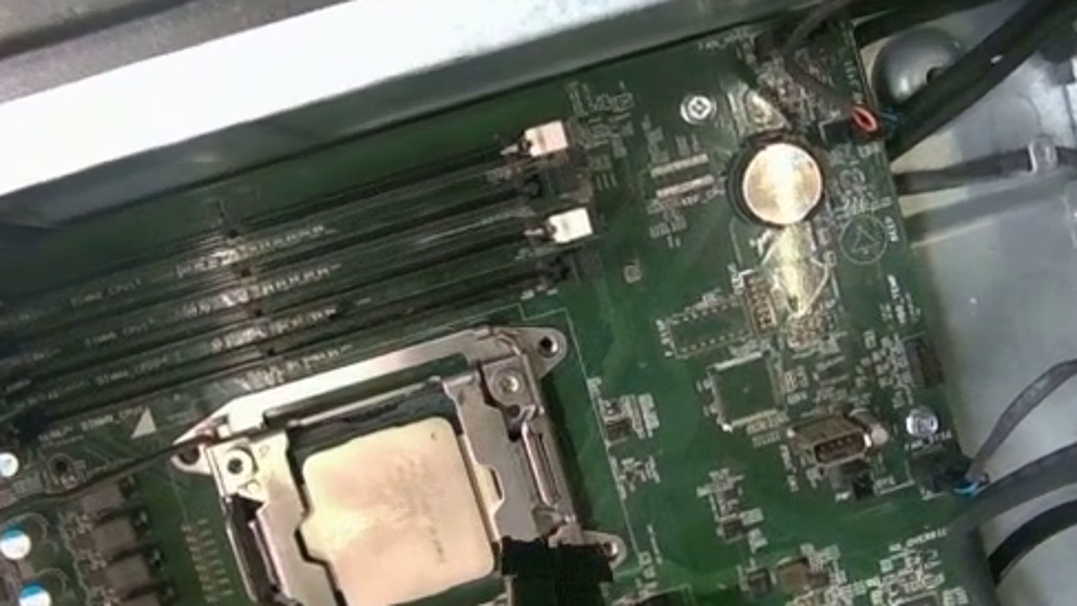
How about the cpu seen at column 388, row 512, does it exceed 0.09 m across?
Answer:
no
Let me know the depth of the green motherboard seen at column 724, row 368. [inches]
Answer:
Roughly 8.9 in.
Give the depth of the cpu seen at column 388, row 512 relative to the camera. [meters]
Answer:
Roughly 0.217 m from the viewpoint.
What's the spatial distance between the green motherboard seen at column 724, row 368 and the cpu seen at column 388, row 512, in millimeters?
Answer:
93 mm or so.
